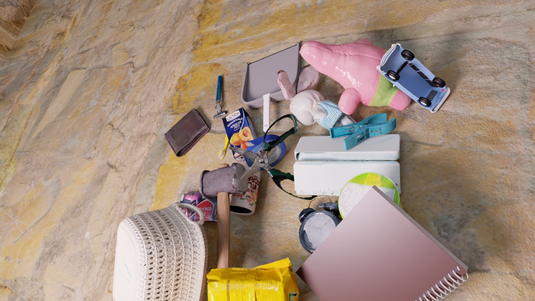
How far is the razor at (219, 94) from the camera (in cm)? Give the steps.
Opposite edges: (221, 75), (216, 118)
Actual size across the view ≈ 11.9 cm
Size in pixels = √((221 − 216)² + (118 − 75)²) = 43 px
Focal length ≈ 380 px
Distance = focal length × actual size ÷ size in pixels = 380 × 11.9 ÷ 43 = 105.2 cm
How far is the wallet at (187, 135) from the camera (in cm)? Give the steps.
Opposite edges: (171, 147), (203, 118)
Actual size across the view ≈ 11.9 cm
Size in pixels = √((203 − 171)² + (147 − 118)²) = 43 px
Distance = focal length × actual size ÷ size in pixels = 380 × 11.9 ÷ 43 = 105.2 cm
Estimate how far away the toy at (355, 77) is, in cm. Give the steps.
Opposite edges: (302, 45), (410, 103)
Actual size across the view ≈ 24.7 cm
Size in pixels = √((410 − 302)² + (103 − 45)²) = 123 px
Distance = focal length × actual size ÷ size in pixels = 380 × 24.7 ÷ 123 = 76.3 cm
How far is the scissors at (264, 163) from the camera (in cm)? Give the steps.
Opposite edges: (284, 115), (305, 199)
Actual size across the view ≈ 17.9 cm
Size in pixels = √((305 − 284)² + (199 − 115)²) = 87 px
Distance = focal length × actual size ÷ size in pixels = 380 × 17.9 ÷ 87 = 78.2 cm
